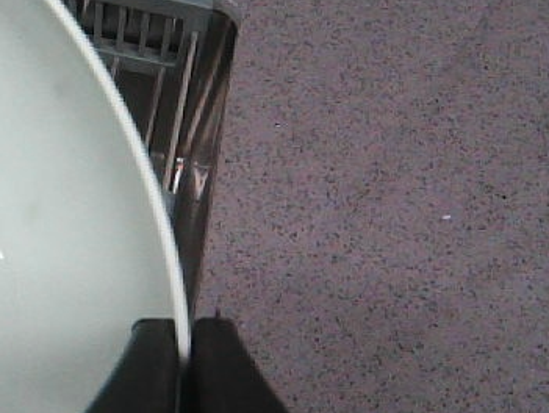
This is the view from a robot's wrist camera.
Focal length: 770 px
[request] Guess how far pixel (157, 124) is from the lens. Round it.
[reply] Approximately 53 cm.
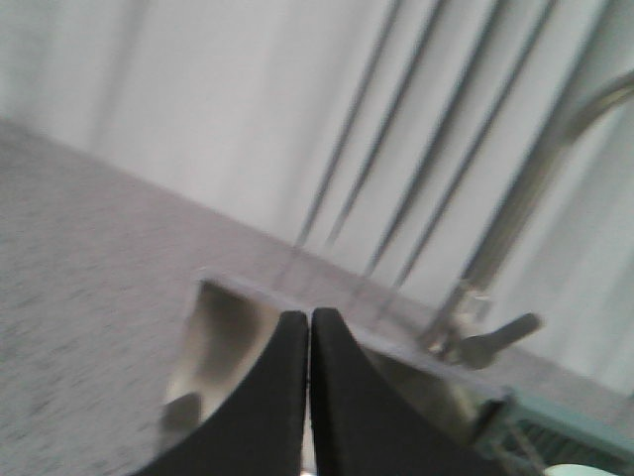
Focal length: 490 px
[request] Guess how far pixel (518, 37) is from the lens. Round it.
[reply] Approximately 54 cm.
